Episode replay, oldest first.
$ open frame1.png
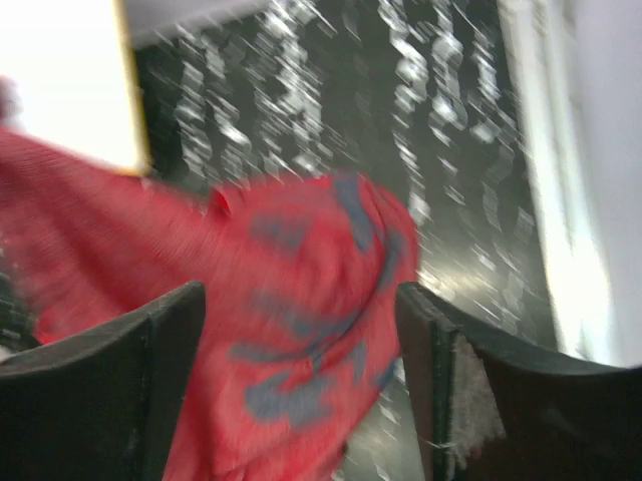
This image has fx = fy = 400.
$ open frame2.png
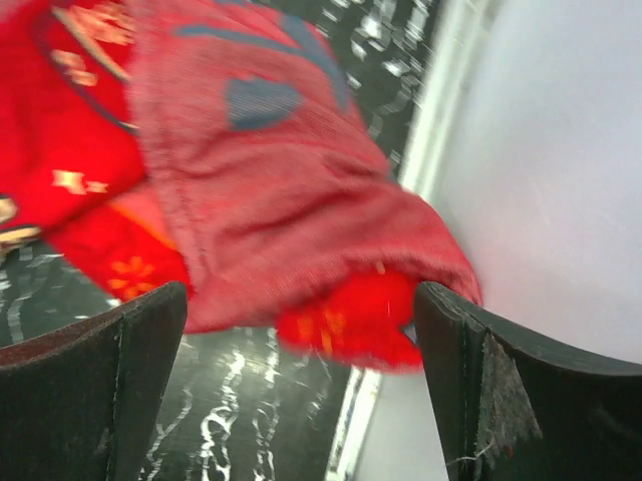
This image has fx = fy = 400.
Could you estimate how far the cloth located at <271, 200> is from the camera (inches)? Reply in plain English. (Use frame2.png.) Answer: By my estimate, the cloth located at <271, 200> is 13.1 in from the camera.
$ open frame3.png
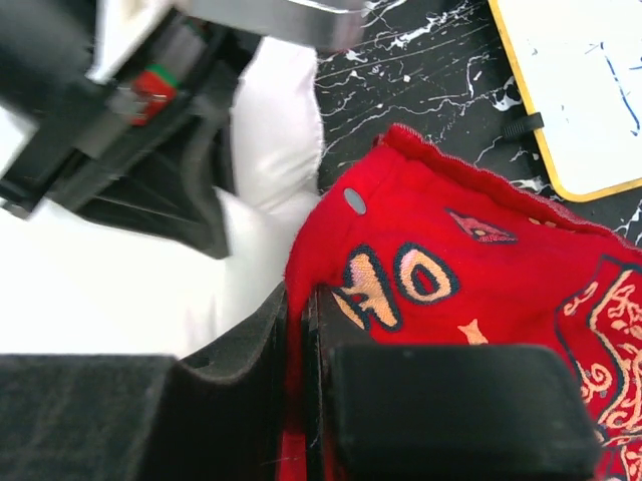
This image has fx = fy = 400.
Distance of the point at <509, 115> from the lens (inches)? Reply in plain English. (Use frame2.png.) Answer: In camera coordinates, the point at <509, 115> has a depth of 14.3 in.
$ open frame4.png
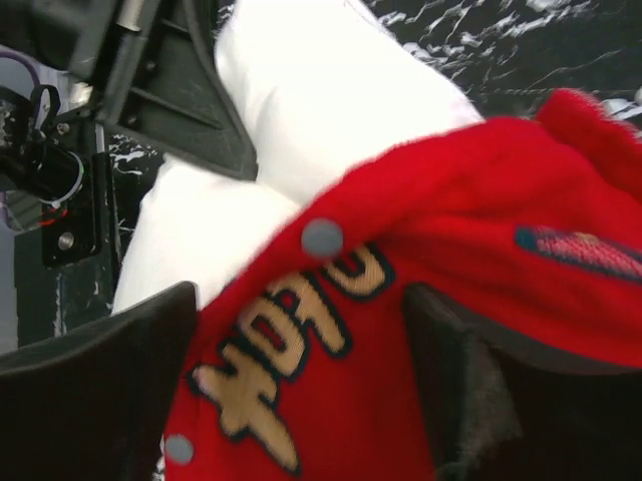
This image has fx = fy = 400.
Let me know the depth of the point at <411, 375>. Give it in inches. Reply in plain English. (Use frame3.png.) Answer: Seen from the camera, the point at <411, 375> lies at a depth of 1.3 in.
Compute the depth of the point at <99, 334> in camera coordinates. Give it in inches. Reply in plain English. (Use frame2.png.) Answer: Measured from the camera, the point at <99, 334> is 3.5 in away.
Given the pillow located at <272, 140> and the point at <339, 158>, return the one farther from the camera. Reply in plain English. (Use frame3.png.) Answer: Between the pillow located at <272, 140> and the point at <339, 158>, the object deeper in the scene is the point at <339, 158>.
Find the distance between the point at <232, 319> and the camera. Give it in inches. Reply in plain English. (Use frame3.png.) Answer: In camera coordinates, the point at <232, 319> has a depth of 8.6 in.
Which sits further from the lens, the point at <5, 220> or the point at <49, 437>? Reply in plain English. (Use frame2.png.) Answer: Between the point at <49, 437> and the point at <5, 220>, the one lying at greater depth is the point at <5, 220>.
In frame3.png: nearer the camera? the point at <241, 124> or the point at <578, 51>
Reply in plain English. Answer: Checking the point at <241, 124> against the point at <578, 51>, the one with less depth is the point at <241, 124>.
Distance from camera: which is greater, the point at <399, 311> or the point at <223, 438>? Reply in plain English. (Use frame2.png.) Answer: When the point at <399, 311> and the point at <223, 438> are compared by camera distance, the farther is the point at <223, 438>.
